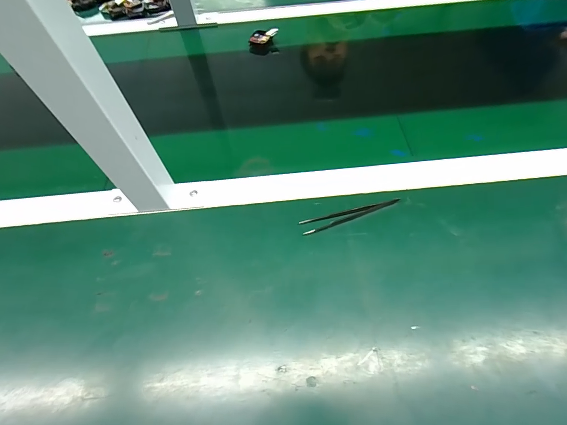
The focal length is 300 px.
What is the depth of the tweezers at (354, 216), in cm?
33.8
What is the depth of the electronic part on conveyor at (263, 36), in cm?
55.1
